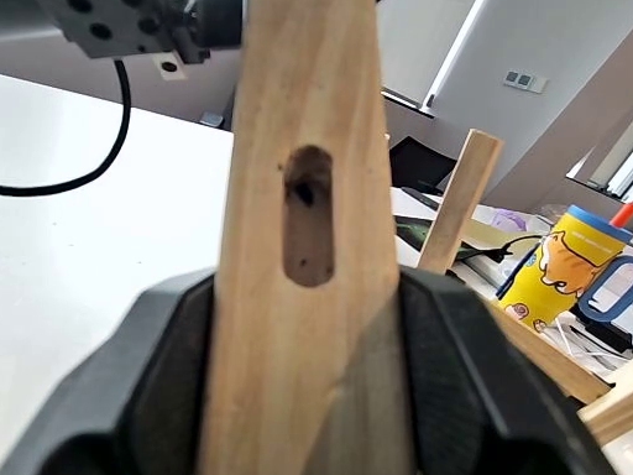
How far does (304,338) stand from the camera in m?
0.08

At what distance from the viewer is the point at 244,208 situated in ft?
0.29

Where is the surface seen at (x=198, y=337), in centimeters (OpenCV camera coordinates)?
(-2.4, 2.0, 7.4)

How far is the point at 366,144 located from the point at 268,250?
0.122 feet

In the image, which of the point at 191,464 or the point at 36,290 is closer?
the point at 191,464

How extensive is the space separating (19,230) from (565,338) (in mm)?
784

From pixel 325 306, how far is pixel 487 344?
0.103 feet

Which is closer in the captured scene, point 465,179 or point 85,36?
point 85,36

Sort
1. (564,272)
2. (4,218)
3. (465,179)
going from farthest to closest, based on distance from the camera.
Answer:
(564,272), (4,218), (465,179)

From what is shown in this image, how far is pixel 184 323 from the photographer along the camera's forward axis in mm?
68

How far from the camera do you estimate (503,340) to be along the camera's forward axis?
0.06m

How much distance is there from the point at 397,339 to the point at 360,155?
0.04 m

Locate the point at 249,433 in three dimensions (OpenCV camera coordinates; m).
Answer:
(-0.013, 0.037, 0.069)

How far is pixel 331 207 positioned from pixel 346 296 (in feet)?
0.07

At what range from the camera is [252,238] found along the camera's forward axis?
0.09m

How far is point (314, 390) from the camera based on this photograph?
0.07 m

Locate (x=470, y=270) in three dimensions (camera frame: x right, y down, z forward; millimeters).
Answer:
(318, 69, 796)

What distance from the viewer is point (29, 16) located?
117 mm

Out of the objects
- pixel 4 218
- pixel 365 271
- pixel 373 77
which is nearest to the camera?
pixel 365 271

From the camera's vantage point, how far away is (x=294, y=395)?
7.2cm

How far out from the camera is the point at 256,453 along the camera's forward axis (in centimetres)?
6.8

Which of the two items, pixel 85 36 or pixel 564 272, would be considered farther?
pixel 564 272
